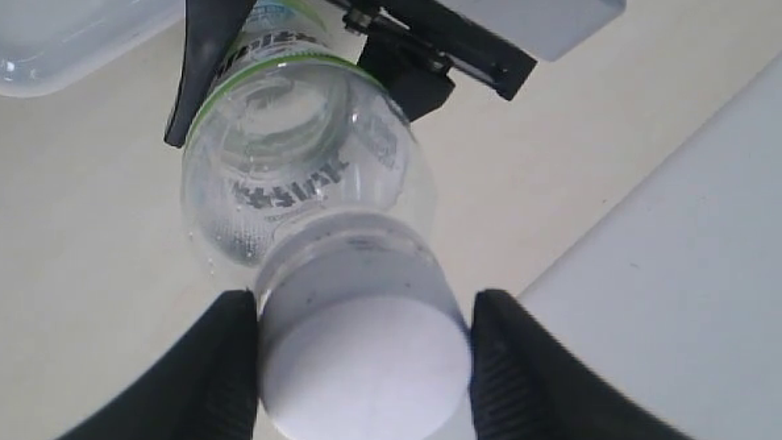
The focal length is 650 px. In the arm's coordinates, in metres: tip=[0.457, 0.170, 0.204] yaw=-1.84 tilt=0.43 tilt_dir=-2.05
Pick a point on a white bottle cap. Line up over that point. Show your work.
White bottle cap: at (344, 302)
Going straight down, the gripper lands at: (156, 32)
Offset right in the picture ~ -0.009 m (measured in the arm's xy plane; from this camera angle, the point appears right of the landing spot)
Offset up in the picture ~ 0.019 m (measured in the arm's xy plane; from this camera angle, the point appears below the landing spot)
Picture right, in the arm's axes = (cos(yaw), sin(yaw)) = (cos(-1.84), sin(-1.84)) = (-0.266, -0.964)
Picture up, in the arm's axes = (-sin(yaw), cos(yaw)) = (0.964, -0.266)
Move = offset right * picture right + offset up * picture up = -0.009 * (-0.266, -0.964) + 0.019 * (0.964, -0.266) = (0.021, 0.004) m
Target = tip + move = (0.457, 0.170) + (0.021, 0.004) = (0.478, 0.174) m
Length of the move = sqrt(0.021**2 + 0.004**2) = 0.021 m
Lined up before moving (within 0.02 m)? 0.021 >= 0.02, so no
